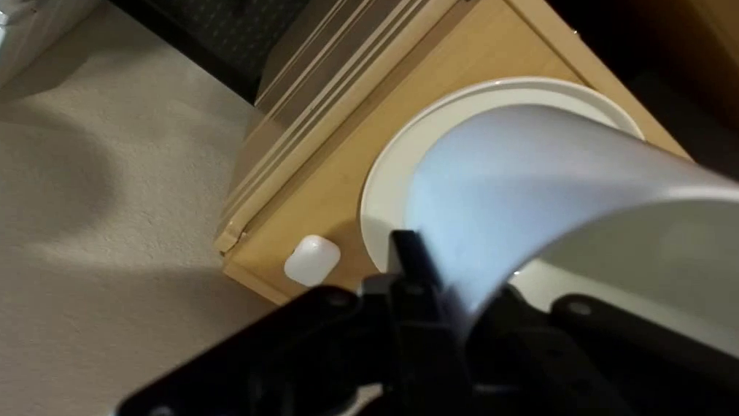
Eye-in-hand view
Q: Distance from camera to the surface at (676,64): does it exceed 40 centimetres?
(A) No (B) Yes
A: B
Q: Quick one: depth of the surface at (487,290)?
(A) 23 centimetres (B) 12 centimetres
A: B
Q: Depth of the surface at (225,54) from the viewer?
(A) 57 centimetres (B) 117 centimetres (C) 242 centimetres
A: B
Q: What's the distance to the surface at (225,49) from the camera position?
(A) 56 centimetres (B) 117 centimetres
A: B
Q: Which has more distance from the camera: the surface at (257,141) or the surface at (427,292)?
(A) the surface at (257,141) (B) the surface at (427,292)
A: A
Q: Range to the surface at (480,92)?
(A) 46 centimetres (B) 23 centimetres
A: A
Q: How far from the surface at (257,141) is the surface at (427,292)?
(A) 156 centimetres (B) 96 centimetres (C) 59 centimetres (D) 36 centimetres
A: C
